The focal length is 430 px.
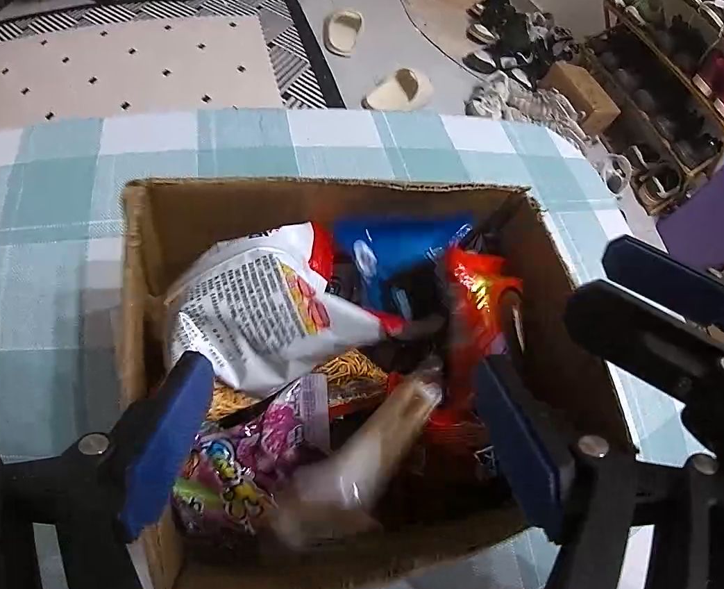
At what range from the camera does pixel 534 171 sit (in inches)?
16.19

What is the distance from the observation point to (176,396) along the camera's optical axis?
0.09 m

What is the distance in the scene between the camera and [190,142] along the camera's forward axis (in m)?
0.30

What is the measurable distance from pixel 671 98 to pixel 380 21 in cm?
133.8

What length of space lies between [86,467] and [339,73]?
4.546 ft

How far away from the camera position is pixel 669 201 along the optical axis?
147.8cm

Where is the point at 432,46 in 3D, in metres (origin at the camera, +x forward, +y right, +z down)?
(1.516, 0.298, -1.001)

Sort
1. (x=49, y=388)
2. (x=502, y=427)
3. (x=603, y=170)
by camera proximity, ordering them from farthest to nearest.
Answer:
(x=603, y=170) > (x=49, y=388) > (x=502, y=427)

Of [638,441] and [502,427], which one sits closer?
[502,427]

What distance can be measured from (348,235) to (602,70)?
2019 mm

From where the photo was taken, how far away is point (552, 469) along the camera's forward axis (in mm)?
73

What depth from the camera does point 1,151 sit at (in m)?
0.25

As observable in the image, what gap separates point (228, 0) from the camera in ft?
4.08

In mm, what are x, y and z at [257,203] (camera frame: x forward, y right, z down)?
(178, -45, -39)

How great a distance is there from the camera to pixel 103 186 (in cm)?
27.0

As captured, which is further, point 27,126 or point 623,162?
point 623,162

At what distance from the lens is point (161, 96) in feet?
3.16

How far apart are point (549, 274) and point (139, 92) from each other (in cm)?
114.6

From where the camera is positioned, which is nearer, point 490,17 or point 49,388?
point 49,388

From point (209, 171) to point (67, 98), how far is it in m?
0.99

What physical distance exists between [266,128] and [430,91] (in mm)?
1186

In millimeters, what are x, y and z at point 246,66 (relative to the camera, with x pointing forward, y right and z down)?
(1107, -344, -673)

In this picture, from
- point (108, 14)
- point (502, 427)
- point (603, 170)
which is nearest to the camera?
point (502, 427)
